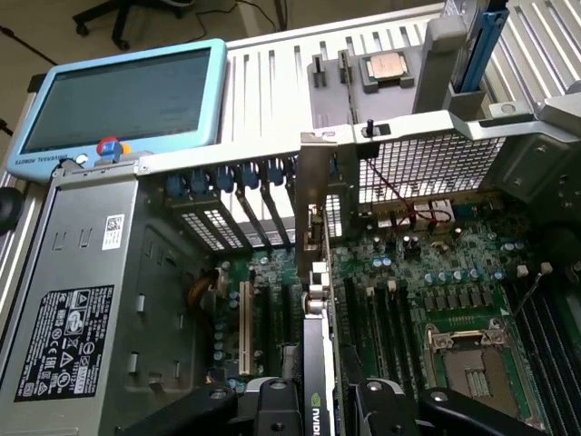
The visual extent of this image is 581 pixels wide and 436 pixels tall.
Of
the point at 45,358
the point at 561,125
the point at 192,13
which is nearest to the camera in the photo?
the point at 45,358

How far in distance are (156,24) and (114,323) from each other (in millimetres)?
2458

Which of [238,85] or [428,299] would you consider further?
[238,85]

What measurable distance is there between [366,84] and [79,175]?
0.360m

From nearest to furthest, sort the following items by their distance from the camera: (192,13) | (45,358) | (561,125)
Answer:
(45,358) → (561,125) → (192,13)

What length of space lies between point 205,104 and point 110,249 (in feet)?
0.955

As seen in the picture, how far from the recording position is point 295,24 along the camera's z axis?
77.25 inches

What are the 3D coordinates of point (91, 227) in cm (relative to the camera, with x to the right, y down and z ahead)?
(-14.0, 0.4, 24.9)

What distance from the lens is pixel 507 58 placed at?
474 mm

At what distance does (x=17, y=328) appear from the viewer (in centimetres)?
22.3

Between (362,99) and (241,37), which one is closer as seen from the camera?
(362,99)

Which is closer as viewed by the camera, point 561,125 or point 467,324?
point 561,125

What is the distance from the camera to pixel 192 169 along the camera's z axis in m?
0.281

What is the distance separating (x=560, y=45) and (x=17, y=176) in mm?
757

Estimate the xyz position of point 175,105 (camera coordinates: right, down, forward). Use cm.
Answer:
(-15.6, -15.9, 48.6)

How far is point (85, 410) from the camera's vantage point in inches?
7.69

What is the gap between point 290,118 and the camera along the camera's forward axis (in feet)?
1.588

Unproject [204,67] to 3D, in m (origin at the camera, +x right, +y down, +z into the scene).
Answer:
(-0.123, -0.223, 0.513)

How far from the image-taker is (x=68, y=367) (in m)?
0.207

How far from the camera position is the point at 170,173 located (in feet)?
0.926

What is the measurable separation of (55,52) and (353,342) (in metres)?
2.693

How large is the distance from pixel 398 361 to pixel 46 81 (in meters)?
0.646

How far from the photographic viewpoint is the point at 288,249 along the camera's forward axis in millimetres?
380
